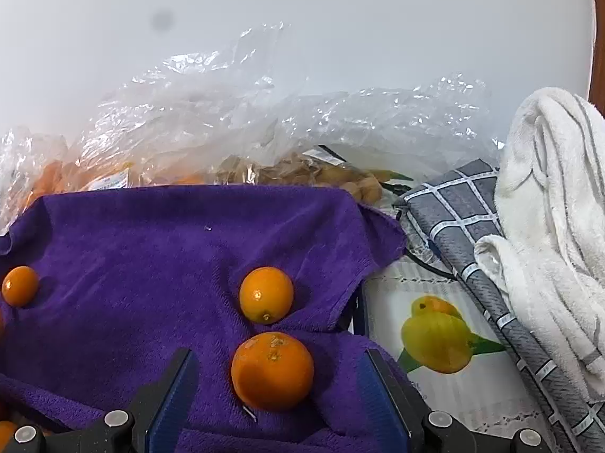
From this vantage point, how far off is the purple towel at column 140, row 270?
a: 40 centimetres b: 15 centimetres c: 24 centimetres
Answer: c
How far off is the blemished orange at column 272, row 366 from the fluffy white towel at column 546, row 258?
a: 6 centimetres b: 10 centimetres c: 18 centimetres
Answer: c
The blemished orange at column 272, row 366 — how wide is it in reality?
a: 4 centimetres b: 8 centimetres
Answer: a
